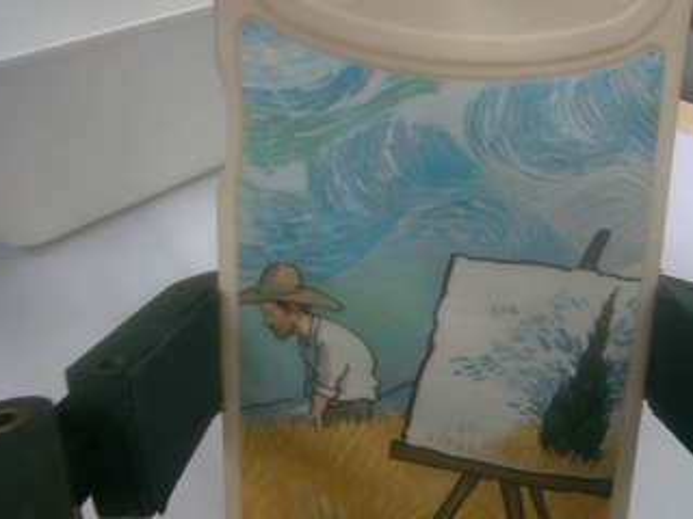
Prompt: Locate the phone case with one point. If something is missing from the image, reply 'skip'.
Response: (440, 269)

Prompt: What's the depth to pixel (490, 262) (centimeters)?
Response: 6.8 centimetres.

